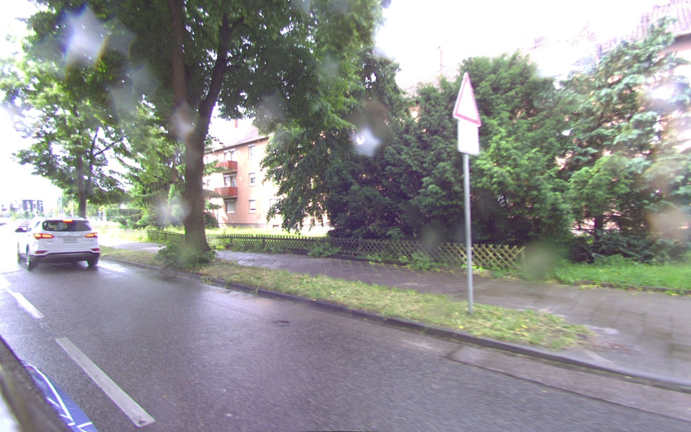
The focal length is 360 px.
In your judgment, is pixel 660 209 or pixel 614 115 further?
pixel 614 115

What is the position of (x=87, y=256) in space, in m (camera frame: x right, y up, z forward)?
(-7.68, -1.22, 10.92)

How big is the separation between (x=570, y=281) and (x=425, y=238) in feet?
13.7

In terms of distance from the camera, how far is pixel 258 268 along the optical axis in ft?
33.5

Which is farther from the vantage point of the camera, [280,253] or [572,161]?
[280,253]

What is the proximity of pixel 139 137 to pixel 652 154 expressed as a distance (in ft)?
70.1

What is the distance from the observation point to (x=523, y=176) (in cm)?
821

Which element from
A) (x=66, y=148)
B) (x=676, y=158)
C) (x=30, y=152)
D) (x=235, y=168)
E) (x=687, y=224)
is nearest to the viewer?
(x=676, y=158)

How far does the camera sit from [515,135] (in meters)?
9.11

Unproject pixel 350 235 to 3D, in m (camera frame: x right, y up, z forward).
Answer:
(0.41, -0.80, 14.34)

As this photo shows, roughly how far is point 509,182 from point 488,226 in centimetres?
210

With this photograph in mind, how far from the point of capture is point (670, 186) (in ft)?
30.2

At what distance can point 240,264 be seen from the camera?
11512 mm

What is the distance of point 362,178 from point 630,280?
31.4 ft

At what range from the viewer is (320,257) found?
12.4 metres

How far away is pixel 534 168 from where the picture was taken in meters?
8.19

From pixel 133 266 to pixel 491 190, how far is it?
11838 millimetres

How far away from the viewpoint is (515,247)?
10283mm

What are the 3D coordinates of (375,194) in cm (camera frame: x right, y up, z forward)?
(126, 68, 1269)

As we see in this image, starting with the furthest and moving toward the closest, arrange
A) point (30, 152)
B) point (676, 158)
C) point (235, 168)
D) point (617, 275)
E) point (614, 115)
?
point (235, 168) > point (30, 152) > point (614, 115) > point (676, 158) > point (617, 275)

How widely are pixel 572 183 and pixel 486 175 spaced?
7.74 ft

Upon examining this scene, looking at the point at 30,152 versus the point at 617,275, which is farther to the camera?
the point at 30,152

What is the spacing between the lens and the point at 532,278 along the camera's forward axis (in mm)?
7845
